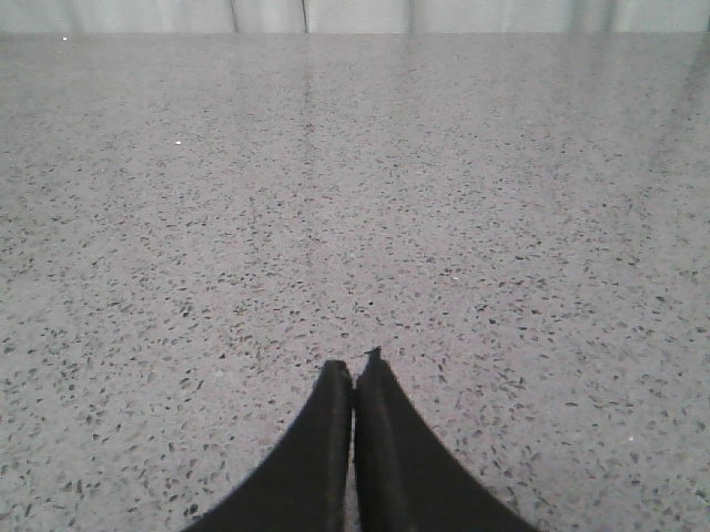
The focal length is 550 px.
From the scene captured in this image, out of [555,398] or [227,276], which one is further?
[227,276]

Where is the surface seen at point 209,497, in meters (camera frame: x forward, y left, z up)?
(0.148, 0.039, -0.068)

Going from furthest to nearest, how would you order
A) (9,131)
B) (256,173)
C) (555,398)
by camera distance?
1. (9,131)
2. (256,173)
3. (555,398)

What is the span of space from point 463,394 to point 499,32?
1.583ft

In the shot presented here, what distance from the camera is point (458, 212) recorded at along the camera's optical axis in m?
0.27

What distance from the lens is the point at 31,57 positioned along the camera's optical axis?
52.3cm

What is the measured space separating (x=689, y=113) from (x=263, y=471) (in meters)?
0.40

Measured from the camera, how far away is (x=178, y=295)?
0.22 metres

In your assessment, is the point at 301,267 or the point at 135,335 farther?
the point at 301,267

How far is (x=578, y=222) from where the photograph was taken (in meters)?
0.26

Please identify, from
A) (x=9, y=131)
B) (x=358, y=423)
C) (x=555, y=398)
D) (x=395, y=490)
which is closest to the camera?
(x=395, y=490)

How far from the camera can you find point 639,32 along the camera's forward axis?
545 mm

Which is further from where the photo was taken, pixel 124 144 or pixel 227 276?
pixel 124 144

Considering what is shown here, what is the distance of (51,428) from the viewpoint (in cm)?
16.7

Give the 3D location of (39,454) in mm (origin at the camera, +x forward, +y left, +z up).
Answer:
(160, 91, -61)

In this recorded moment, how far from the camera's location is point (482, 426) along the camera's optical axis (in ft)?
0.54

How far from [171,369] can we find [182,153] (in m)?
0.18

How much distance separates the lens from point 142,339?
0.20 m

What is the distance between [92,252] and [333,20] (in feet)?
1.36

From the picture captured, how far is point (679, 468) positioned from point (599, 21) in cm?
52.7

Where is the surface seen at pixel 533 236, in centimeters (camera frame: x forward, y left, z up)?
(24.7, -8.0, 0.3)

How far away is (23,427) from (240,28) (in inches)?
20.01

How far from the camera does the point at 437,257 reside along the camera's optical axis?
23.5cm
